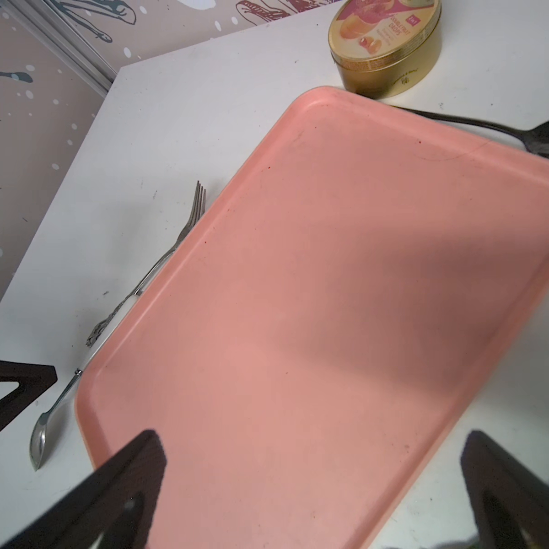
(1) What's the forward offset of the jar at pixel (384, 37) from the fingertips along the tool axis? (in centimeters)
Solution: 25.8 centimetres
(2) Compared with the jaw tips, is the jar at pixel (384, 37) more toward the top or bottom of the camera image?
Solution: top
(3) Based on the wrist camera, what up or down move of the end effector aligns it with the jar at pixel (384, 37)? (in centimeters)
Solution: 13.8 centimetres up
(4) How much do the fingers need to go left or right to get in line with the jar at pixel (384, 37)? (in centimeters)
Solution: 6.0 centimetres right
